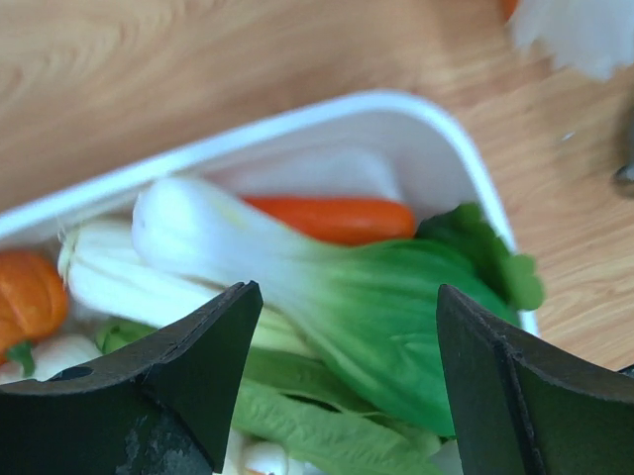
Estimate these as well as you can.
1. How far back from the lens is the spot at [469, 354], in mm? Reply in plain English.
The z-distance from the camera to the spot at [469, 354] is 107 mm.
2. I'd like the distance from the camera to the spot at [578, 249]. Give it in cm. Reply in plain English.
Measured from the camera, the spot at [578, 249] is 33 cm away.
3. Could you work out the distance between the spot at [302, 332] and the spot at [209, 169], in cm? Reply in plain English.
In the real scene, the spot at [302, 332] and the spot at [209, 169] are separated by 11 cm, point to point.
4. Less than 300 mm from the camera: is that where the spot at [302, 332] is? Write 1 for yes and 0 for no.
1
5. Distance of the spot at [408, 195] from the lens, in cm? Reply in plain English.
Relative to the camera, the spot at [408, 195] sits at a depth of 30 cm.
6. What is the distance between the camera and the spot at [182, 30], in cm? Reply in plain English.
The spot at [182, 30] is at a depth of 28 cm.
